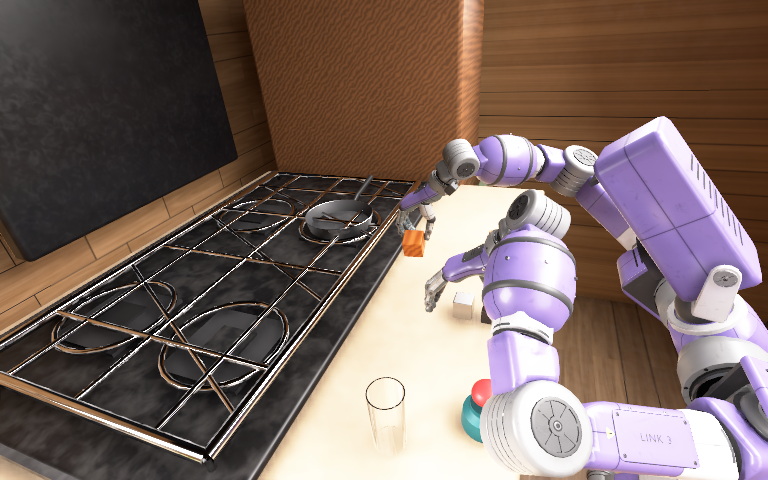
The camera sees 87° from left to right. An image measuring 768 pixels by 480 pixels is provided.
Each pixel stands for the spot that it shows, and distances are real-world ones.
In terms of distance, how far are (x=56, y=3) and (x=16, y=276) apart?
935 millimetres

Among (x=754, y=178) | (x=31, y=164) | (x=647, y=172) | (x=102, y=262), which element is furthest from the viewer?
(x=754, y=178)

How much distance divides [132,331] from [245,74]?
1.876 m

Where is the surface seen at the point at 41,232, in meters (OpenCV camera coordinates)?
(-1.108, -0.024, 1.305)

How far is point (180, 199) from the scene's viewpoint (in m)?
2.067

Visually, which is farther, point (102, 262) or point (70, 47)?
point (102, 262)

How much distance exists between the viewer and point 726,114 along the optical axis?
179.4 cm

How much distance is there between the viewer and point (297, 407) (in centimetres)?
80.3

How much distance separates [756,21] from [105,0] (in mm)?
2472

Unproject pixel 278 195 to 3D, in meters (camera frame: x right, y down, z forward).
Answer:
(-0.463, -0.195, 1.770)

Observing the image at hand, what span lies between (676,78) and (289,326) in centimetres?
196.8

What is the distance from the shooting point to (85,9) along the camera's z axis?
135.0cm

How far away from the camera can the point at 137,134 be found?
157.4cm

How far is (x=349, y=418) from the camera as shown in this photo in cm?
79.7

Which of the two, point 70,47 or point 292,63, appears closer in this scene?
point 70,47

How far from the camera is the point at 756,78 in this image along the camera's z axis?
1700 mm

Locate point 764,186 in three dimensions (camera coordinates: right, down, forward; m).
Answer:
(1.767, -0.248, 1.873)

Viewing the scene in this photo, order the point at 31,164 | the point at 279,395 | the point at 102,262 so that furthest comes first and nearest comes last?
1. the point at 102,262
2. the point at 31,164
3. the point at 279,395

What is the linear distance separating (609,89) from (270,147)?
1993mm

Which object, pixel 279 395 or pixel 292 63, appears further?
pixel 292 63

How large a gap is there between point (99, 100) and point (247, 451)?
135.4cm

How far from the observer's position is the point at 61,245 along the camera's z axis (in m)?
1.367

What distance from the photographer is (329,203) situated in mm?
1514
